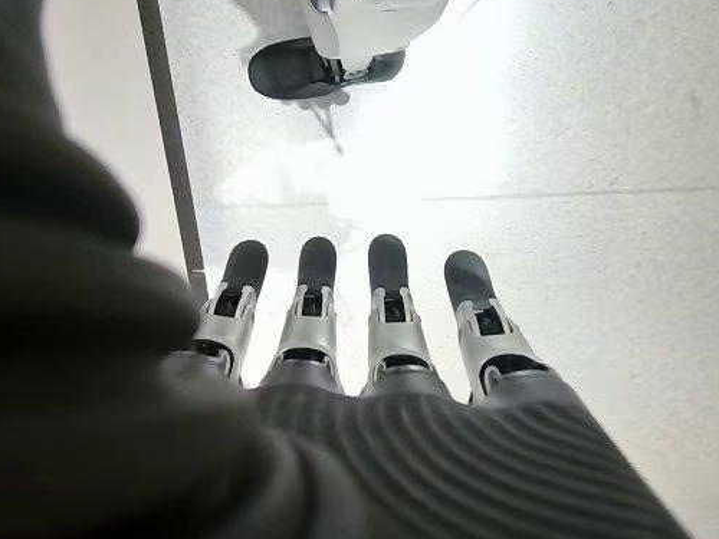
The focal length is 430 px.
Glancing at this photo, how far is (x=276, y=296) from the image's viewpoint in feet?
2.040

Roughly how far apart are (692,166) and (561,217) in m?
0.148

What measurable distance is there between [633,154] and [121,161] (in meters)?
0.566

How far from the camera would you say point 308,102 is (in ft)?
1.699

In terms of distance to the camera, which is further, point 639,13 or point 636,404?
point 636,404

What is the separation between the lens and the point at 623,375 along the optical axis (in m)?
0.641

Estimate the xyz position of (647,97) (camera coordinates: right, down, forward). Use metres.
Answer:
(0.321, -0.194, 0.508)

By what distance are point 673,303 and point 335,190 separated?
0.461 m

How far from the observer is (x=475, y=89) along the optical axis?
51.1cm

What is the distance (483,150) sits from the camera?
0.536 m

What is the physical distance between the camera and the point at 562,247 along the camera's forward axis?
0.578 metres

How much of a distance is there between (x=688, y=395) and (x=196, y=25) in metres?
0.813

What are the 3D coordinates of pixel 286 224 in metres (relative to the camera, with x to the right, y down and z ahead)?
(-0.100, -0.062, 0.578)

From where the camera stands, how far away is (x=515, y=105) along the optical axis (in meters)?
0.517

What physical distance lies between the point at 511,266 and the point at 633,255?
144mm

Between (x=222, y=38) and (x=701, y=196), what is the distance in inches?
23.52

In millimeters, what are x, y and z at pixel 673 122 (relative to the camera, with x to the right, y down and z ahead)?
(353, -167, 517)

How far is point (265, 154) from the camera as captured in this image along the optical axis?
542 mm

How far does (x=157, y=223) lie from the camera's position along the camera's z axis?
0.452m
